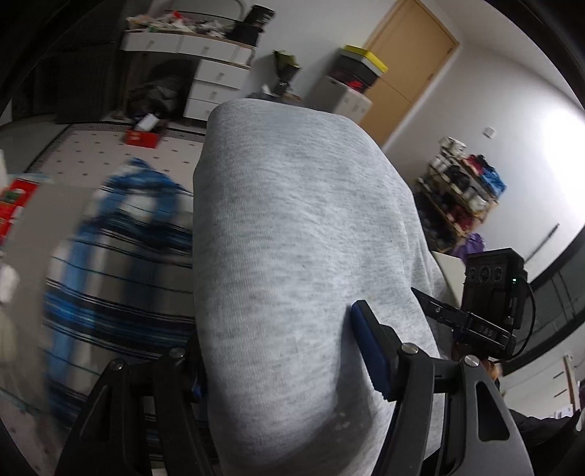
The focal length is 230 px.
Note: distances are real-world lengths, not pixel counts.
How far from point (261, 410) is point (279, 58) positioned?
6.220 feet

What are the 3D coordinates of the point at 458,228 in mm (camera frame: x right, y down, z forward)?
(1241, -170, 1374)

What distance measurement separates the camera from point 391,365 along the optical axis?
0.233 ft

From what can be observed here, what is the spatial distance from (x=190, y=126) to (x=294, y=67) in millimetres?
893

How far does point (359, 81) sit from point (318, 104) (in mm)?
395

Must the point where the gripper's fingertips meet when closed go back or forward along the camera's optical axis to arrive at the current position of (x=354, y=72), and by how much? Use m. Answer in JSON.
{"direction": "forward", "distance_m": 1.144}

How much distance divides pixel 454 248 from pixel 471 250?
0.543 ft

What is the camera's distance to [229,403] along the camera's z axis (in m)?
0.064

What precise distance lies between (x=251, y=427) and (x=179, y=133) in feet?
5.225

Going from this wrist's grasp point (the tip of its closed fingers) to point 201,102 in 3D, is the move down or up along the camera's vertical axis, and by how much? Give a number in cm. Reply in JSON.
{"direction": "up", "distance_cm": 102.8}

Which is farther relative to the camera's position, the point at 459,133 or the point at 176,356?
the point at 459,133

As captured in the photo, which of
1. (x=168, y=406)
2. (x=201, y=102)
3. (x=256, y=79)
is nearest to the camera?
(x=168, y=406)

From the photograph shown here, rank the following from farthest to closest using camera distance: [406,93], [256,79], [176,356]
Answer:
1. [406,93]
2. [256,79]
3. [176,356]

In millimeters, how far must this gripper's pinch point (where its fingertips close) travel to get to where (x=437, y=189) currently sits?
1919

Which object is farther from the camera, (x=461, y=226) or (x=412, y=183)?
(x=412, y=183)

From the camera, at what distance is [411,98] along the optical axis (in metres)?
1.809

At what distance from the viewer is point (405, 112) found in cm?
196.4

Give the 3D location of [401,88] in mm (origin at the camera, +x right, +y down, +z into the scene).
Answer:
(1119, -1689, 1699)

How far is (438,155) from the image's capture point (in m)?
1.458

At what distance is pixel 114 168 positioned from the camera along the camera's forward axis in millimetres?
837

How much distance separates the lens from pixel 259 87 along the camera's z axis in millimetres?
1502

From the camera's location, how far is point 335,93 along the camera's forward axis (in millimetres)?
1375

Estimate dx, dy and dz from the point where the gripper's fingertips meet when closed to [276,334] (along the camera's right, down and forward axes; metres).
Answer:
(-0.006, -0.005, -0.054)

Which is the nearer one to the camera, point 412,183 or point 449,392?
point 449,392

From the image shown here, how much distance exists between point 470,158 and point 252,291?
1.924m

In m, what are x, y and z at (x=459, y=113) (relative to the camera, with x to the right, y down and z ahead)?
(1.618, -1.343, 1.451)

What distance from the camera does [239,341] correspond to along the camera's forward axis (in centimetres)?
7.1
